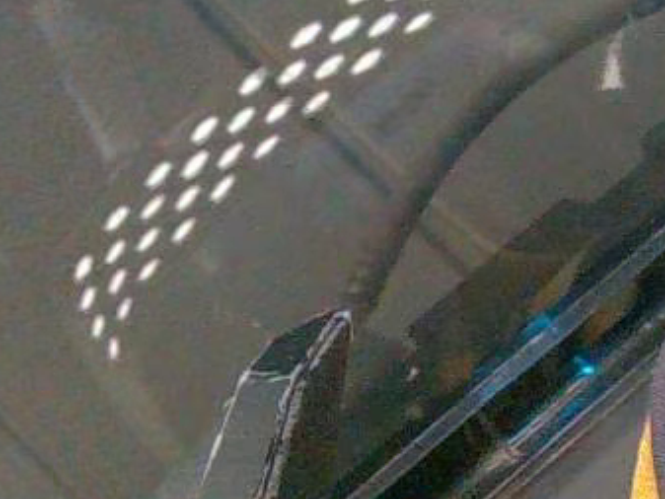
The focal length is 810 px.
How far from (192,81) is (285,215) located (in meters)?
0.06

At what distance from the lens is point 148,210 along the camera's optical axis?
27.9 centimetres

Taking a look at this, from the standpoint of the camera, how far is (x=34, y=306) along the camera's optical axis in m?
0.28

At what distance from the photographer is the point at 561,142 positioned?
0.30m

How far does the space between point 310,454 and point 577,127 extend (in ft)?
0.80

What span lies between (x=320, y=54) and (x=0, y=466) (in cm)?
17.6

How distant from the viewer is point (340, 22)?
277 mm

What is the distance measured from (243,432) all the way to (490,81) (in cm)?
23.3

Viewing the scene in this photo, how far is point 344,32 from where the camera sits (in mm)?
278

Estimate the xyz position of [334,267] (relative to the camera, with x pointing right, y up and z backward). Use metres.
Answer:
(0.001, -0.007, -0.295)

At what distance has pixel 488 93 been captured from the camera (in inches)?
11.49

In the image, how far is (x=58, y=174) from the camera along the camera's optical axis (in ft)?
0.89

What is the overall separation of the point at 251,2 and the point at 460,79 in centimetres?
7.9

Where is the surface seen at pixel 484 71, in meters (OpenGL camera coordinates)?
(0.057, 0.066, -0.290)

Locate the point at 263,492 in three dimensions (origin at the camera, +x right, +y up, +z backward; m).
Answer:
(-0.006, -0.023, -0.077)

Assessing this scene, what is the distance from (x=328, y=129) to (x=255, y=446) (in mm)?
213

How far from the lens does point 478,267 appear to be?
30.4cm

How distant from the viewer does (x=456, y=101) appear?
0.954ft
